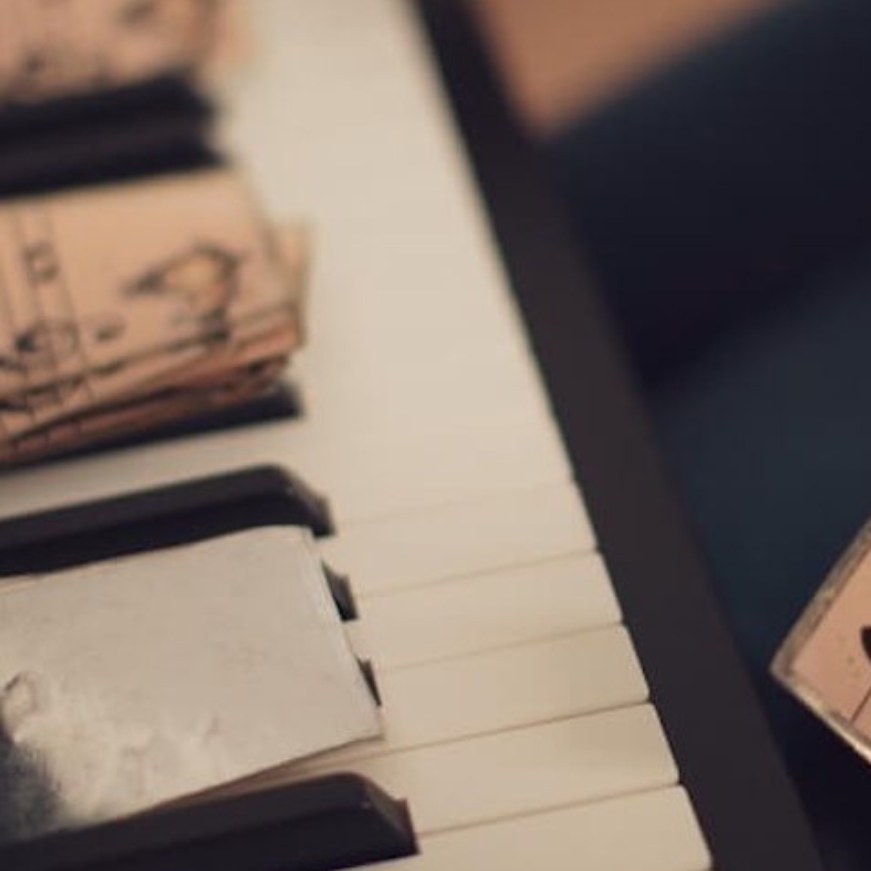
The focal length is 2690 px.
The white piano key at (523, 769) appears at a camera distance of 48 centimeters.
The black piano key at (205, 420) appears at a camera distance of 54 centimeters.
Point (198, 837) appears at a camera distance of 46 centimeters.
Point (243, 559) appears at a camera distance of 50 centimeters.
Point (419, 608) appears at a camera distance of 51 centimeters.
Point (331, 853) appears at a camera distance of 47 centimeters.
